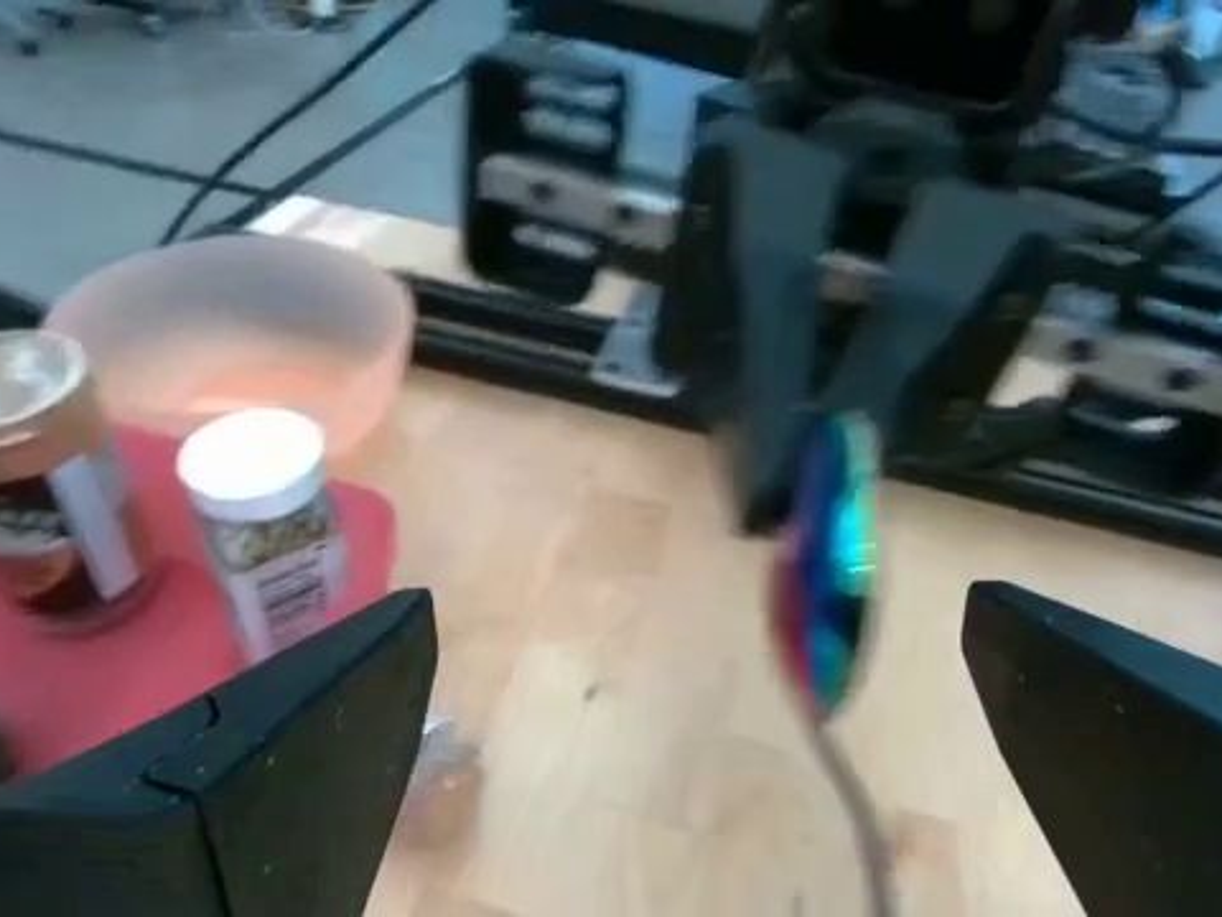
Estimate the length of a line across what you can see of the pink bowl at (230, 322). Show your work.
True span ≈ 17.1 cm
Opposite edges: (50, 314), (406, 358)
Span in the image = √((406 − 50)² + (358 − 314)²) = 359 px
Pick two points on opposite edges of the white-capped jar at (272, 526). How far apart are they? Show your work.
True span ≈ 4.3 cm
Opposite edges: (209, 550), (333, 504)
Span in the image = √((333 − 209)² + (550 − 504)²) = 132 px
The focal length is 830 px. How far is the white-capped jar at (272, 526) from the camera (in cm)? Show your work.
Distance from the camera = focal length × true span / span in the image = 830 × 4.3 / 132 = 27.0 cm
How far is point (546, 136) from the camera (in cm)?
18.8
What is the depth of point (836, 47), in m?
0.184
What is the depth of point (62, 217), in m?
2.251
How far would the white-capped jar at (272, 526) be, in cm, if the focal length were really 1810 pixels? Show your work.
Distance from the camera = focal length × true span / span in the image = 1810 × 4.3 / 132 = 59.0 cm
